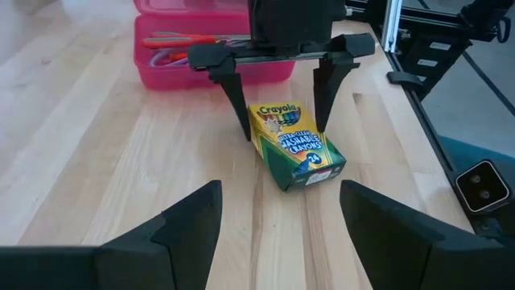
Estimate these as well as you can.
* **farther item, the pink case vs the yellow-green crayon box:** The pink case
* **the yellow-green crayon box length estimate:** 102 mm
